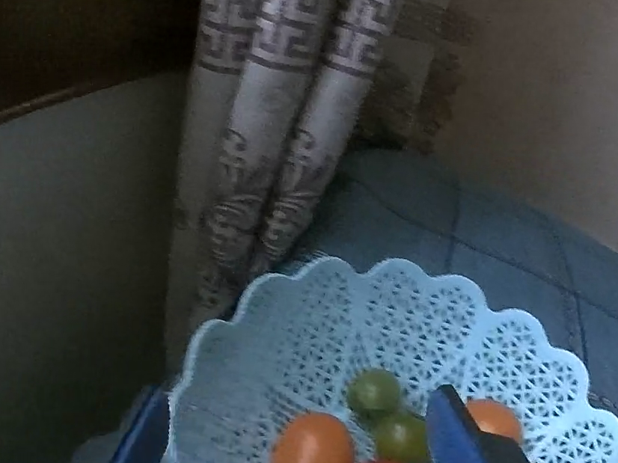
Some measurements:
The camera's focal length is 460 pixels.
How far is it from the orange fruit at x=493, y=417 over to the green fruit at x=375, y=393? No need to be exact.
About 61 millimetres, straight-line.
